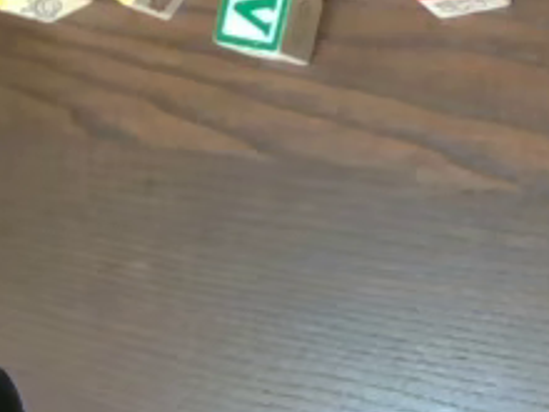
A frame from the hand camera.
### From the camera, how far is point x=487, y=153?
30 centimetres.

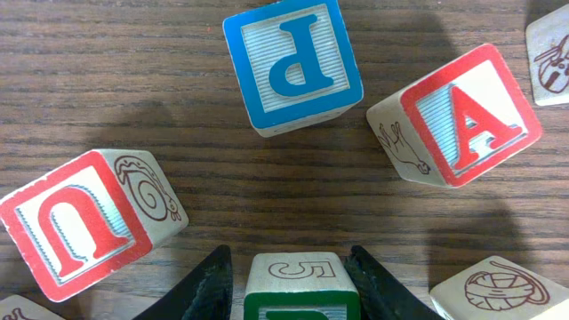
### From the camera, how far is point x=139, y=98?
10 centimetres.

